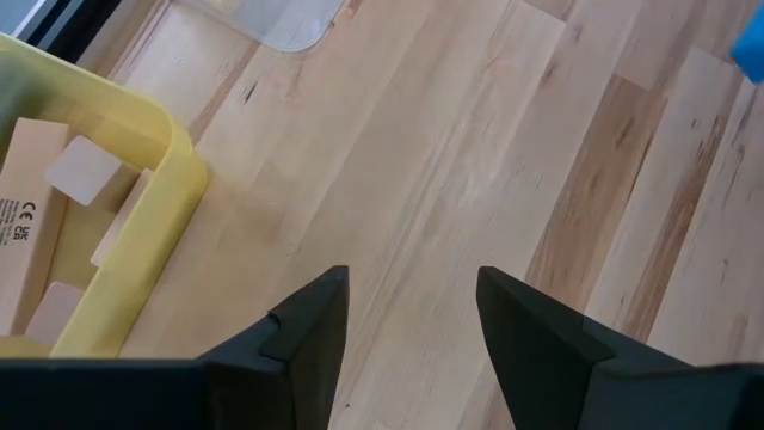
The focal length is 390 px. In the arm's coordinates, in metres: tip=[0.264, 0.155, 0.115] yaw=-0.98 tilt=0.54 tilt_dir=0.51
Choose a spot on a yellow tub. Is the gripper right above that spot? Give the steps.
Yellow tub: pixel (51, 91)
Going straight down, the gripper lands at: (391, 290)
Offset right in the picture ≈ -0.204 m
Offset up in the picture ≈ 0.115 m
Picture right, in the arm's axes = (cos(yaw), sin(yaw)) = (cos(-0.98), sin(-0.98)) = (0.557, -0.830)
Picture up, in the arm's axes = (-sin(yaw), cos(yaw)) = (0.830, 0.557)
Move = offset right × picture right + offset up × picture up = -0.204 × (0.557, -0.830) + 0.115 × (0.830, 0.557) = (-0.018, 0.233) m
Goal = tip + move = (0.264, 0.155) + (-0.018, 0.233) = (0.246, 0.388) m
Distance to move = √((-0.018)² + 0.233²) = 0.234 m
Lined up (within 0.02 m)? 0.234 ≥ 0.02, so no
